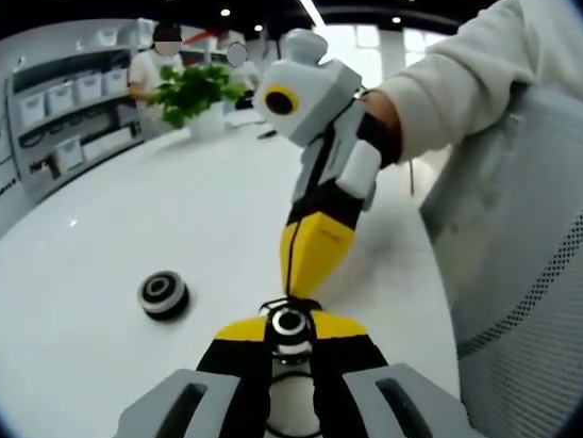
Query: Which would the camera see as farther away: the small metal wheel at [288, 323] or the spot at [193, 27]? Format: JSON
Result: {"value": "spot at [193, 27]"}
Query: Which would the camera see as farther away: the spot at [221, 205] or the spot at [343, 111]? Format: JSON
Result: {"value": "spot at [221, 205]"}
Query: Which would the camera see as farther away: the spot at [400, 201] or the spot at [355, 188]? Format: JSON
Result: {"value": "spot at [400, 201]"}
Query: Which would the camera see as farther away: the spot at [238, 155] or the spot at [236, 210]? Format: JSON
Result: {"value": "spot at [238, 155]"}
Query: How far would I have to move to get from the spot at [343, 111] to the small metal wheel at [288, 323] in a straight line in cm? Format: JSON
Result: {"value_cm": 15.4}
